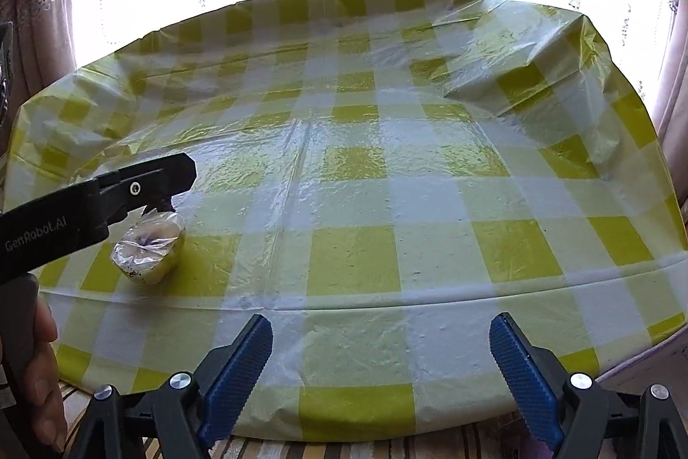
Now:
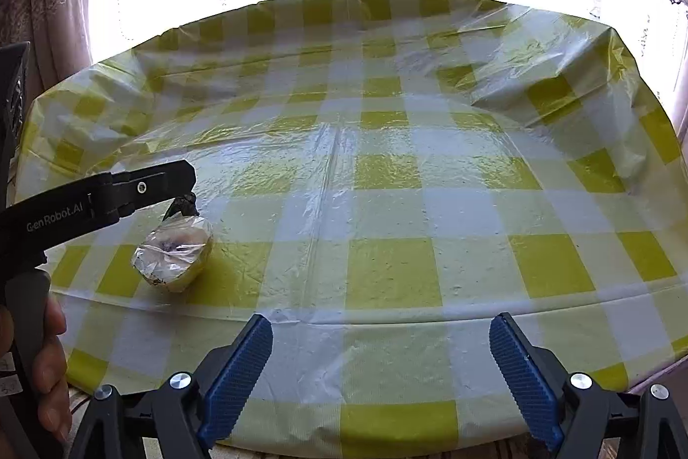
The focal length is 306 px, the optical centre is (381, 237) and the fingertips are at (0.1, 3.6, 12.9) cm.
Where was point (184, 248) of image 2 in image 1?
[158, 242]
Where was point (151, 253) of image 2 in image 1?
[129, 248]
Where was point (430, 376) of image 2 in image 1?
[386, 359]
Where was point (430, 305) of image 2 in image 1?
[389, 291]
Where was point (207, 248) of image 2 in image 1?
[180, 242]
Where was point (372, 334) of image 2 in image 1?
[330, 318]
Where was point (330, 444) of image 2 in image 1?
[290, 425]
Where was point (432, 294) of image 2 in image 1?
[392, 279]
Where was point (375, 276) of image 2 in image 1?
[336, 263]
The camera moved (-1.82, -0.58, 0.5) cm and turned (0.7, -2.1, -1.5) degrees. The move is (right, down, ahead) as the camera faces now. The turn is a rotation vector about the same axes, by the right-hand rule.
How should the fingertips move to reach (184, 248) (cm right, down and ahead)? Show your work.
Match in image 1: (158, 242)
Lens distortion: too large to triangulate
Estimated depth ≈ 17.0 cm
Right of the camera ≈ -12.9 cm
Down from the camera ≈ 0.7 cm
Offset = (right, down, depth) − fingertips = (-12.9, 0.7, 17.0) − (0.1, 3.6, 12.9) = (-13.0, -2.9, 4.1) cm
Between the fingers? no
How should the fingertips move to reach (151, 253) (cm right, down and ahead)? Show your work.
Match in image 1: (129, 248)
Lens distortion: too large to triangulate
Estimated depth ≈ 16.5 cm
Right of the camera ≈ -15.7 cm
Down from the camera ≈ 1.1 cm
Offset = (right, down, depth) − fingertips = (-15.7, 1.1, 16.5) − (0.1, 3.6, 12.9) = (-15.8, -2.5, 3.6) cm
Between the fingers? no
